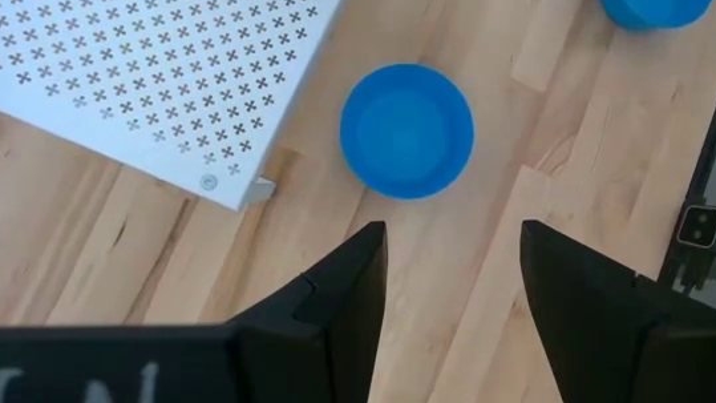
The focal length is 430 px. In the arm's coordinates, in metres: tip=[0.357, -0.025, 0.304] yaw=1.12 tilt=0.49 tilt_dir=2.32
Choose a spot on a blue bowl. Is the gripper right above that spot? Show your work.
Blue bowl: pixel (407, 119)
Going straight down, the gripper lands at: (368, 223)
Error right in the picture ≈ 0.036 m
Error up in the picture ≈ 0.101 m
Picture right, in the arm's axes = (cos(yaw), sin(yaw)) = (cos(1.12), sin(1.12)) = (0.436, 0.900)
Picture up, in the arm's axes = (-sin(yaw), cos(yaw)) = (-0.900, 0.436)
Move = error right × picture right + error up × picture up = 0.036 × (0.436, 0.900) + 0.101 × (-0.900, 0.436) = (-0.075, 0.076) m
New position = tip + move = (0.357, -0.025) + (-0.075, 0.076) = (0.282, 0.051) m
Distance to move = √((-0.075)² + 0.076²) = 0.107 m
Lined up (within 0.02 m)? 0.107 ≥ 0.02, so no
